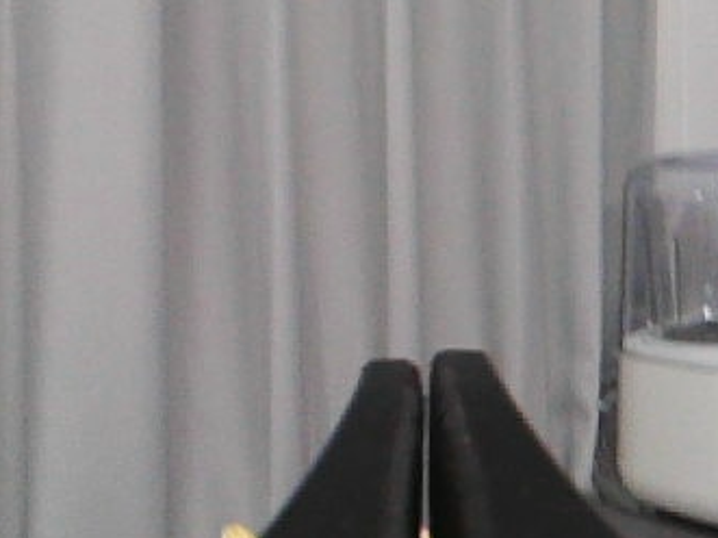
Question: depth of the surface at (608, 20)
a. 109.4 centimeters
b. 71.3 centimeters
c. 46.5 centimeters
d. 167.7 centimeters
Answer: a.

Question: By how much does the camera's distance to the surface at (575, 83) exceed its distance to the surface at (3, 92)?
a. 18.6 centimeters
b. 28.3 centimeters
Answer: b.

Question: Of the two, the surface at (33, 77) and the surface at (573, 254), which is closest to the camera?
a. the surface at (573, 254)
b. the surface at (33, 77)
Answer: b.

